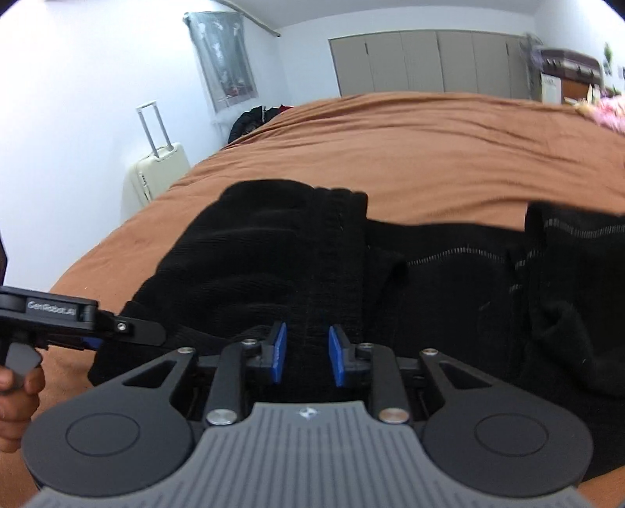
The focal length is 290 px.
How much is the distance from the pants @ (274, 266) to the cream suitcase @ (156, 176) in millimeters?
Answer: 1556
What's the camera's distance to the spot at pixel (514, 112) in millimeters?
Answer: 654
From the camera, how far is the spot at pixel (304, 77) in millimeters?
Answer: 2839
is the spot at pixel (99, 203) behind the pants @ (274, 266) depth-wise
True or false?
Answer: true
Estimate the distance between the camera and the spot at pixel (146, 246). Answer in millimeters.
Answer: 368
